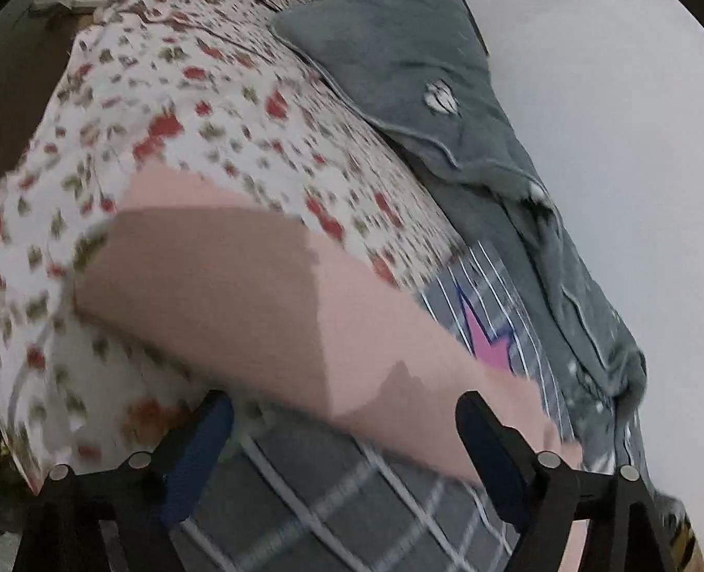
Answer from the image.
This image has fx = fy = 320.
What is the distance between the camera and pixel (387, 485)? I'd estimate 4.4 in.
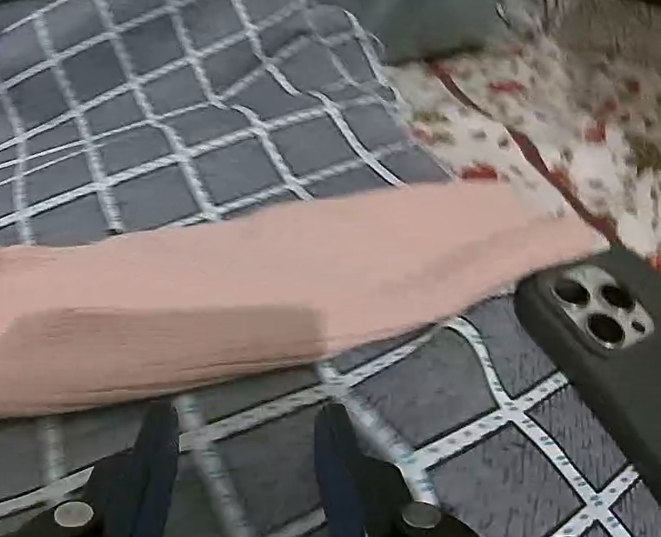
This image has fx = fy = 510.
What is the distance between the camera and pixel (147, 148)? I'd estimate 10.2 in.
